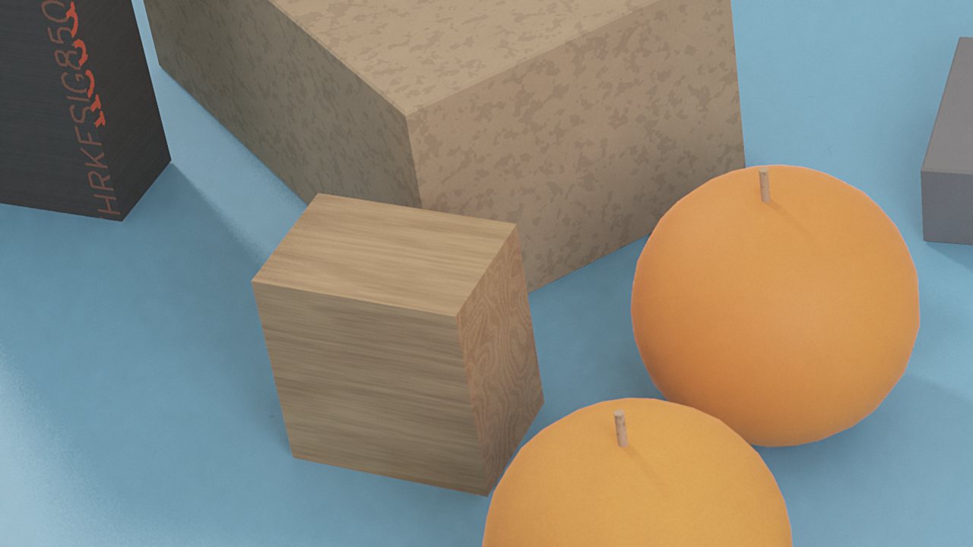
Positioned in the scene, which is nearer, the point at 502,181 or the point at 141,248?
the point at 502,181

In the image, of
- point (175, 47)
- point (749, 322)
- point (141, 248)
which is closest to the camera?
point (749, 322)

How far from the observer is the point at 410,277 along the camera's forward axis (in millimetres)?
726

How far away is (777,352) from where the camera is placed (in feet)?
2.309

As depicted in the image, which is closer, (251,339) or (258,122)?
(251,339)

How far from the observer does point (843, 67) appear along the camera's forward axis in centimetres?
89.4

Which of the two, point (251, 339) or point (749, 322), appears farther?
point (251, 339)

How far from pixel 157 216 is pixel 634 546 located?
0.966 feet

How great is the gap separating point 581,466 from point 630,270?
0.595ft

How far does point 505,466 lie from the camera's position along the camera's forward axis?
0.759m

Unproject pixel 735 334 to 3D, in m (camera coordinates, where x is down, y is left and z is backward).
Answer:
(0.016, -0.066, -0.705)

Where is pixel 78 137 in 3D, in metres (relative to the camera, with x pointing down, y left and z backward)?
(-0.044, 0.132, -0.861)

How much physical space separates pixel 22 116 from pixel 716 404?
27.3cm

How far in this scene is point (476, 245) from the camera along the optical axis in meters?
0.733

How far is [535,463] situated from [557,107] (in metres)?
0.162

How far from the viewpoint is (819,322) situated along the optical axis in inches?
27.67

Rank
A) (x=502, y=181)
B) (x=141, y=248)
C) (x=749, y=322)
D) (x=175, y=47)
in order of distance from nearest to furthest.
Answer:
(x=749, y=322) < (x=502, y=181) < (x=141, y=248) < (x=175, y=47)

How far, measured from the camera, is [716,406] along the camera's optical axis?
718mm

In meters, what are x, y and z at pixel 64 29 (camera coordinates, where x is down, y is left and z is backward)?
(-0.076, 0.132, -0.833)

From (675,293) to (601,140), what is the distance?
0.102 m

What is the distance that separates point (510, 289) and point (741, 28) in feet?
0.709

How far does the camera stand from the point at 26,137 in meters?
0.871

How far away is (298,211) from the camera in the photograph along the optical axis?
870 millimetres
